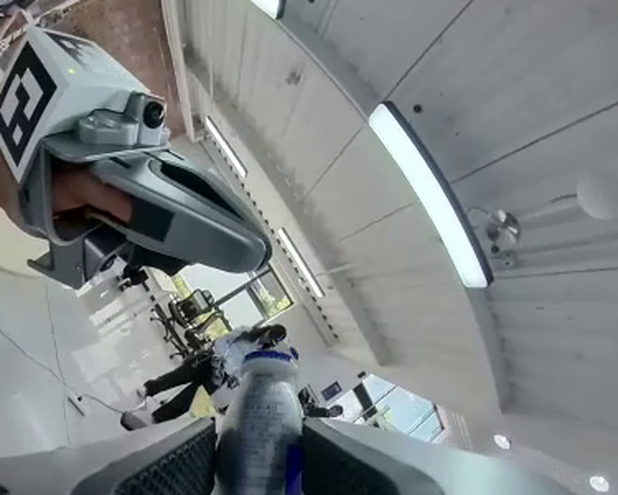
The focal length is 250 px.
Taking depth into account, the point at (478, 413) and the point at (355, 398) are 4.01 metres apart.
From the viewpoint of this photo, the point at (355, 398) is 5.71 metres away.
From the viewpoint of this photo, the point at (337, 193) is 2.95 metres away.
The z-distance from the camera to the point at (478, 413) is 2.31 metres.
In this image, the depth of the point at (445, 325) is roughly 2.45 metres.
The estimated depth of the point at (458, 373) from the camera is 2.53 metres.
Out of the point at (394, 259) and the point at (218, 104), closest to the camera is the point at (394, 259).
